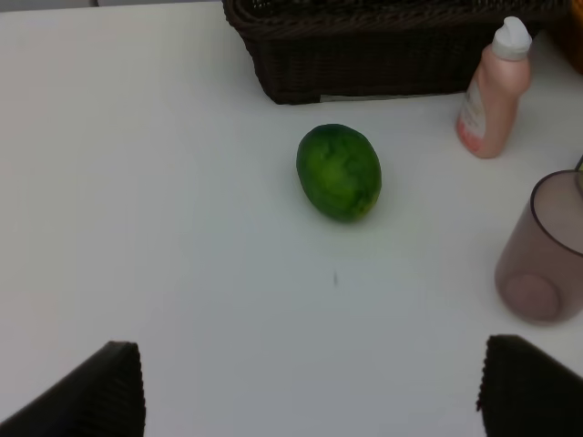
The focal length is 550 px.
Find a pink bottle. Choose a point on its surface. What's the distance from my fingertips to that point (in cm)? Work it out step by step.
Where the fingertips would meet: at (311, 356), depth ≈ 12.4 cm
Pink bottle: at (494, 96), depth ≈ 44.1 cm
Ahead = object depth − fingertip depth = 44.1 − 12.4 = 31.7 cm
Right of the fingertips ≈ 15.3 cm
Down from the fingertips ≈ -12.9 cm
Total distance = √(ahead² + right² + down²) = √(31.7² + 15.3² + (-12.9)²) = 37.5 cm
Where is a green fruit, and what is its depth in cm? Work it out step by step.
Position in the image: (338, 173)
Opposite edges: (324, 125), (356, 220)
Span in pixels = √((356 − 324)² + (220 − 125)²) = 100 px
Real span ≈ 8.2 cm
Depth = focal length × real span / span in pixels = 550 × 8.2 / 100 = 45.1 cm
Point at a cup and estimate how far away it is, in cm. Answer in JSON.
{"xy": [545, 249], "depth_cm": 33.5}
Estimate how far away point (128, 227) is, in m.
0.448
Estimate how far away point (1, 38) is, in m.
0.596
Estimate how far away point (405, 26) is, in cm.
45.4
